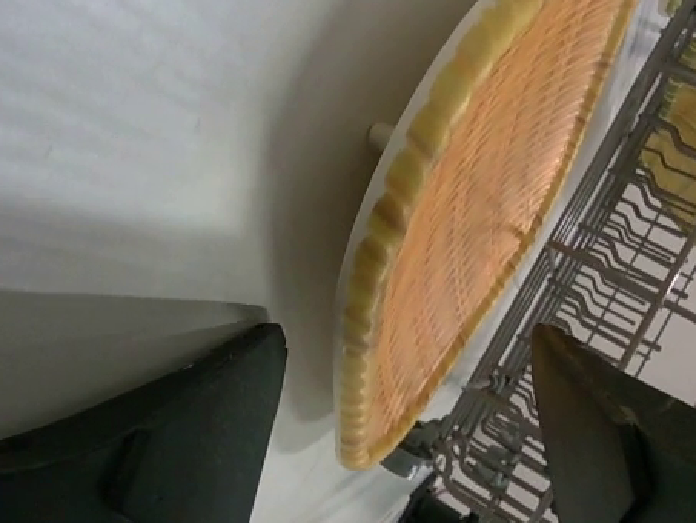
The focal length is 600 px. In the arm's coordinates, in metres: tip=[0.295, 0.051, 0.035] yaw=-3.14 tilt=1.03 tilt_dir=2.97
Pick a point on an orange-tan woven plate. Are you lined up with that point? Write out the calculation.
Orange-tan woven plate: at (469, 177)
Where the gripper would land if lowered vertically: (309, 277)
Gap right in the picture ≈ 0.082 m
Gap up in the picture ≈ -0.043 m (measured in the arm's xy plane; from this camera angle, the point appears above the landing spot)
Picture right, in the arm's axes = (cos(yaw), sin(yaw)) = (cos(-3.14), sin(-3.14)) = (-1.000, -0.002)
Picture up, in the arm's axes = (-sin(yaw), cos(yaw)) = (0.002, -1.000)
Move = gap right · picture right + gap up · picture up = 0.082 · (-1.000, -0.002) + (-0.043) · (0.002, -1.000) = (-0.082, 0.043) m
New position = tip + move = (0.295, 0.051) + (-0.082, 0.043) = (0.213, 0.094) m
Distance to move = √((-0.082)² + 0.043²) = 0.093 m
Lined up (within 0.02 m)? 0.093 ≥ 0.02, so no
